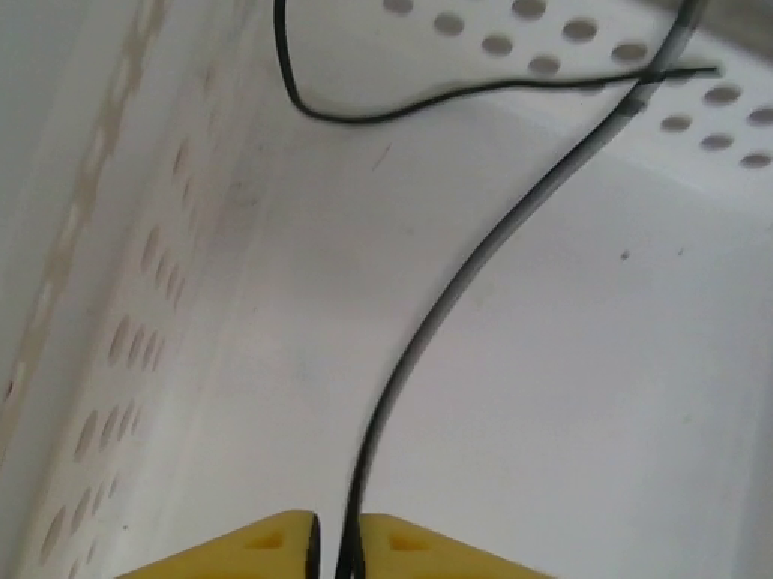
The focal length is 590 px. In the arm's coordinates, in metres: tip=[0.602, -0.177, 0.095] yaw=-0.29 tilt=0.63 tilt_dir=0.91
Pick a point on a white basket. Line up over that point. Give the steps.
White basket: at (219, 264)
Going straight down, the gripper lands at: (272, 483)
Gap right in the picture ≈ -0.016 m
Gap up in the picture ≈ 0.058 m
Picture right, in the arm's axes = (cos(yaw), sin(yaw)) = (cos(-0.29), sin(-0.29)) = (0.958, -0.286)
Picture up, in the arm's axes = (-sin(yaw), cos(yaw)) = (0.286, 0.958)
Move = gap right * picture right + gap up * picture up = -0.016 * (0.958, -0.286) + 0.058 * (0.286, 0.958) = (0.001, 0.060) m
Goal = tip + move = (0.602, -0.177) + (0.001, 0.060) = (0.603, -0.117) m
Distance to move = sqrt(0.001^2 + 0.060^2) = 0.060 m
Already lined up (within 0.02 m)? 0.060 >= 0.02, so no
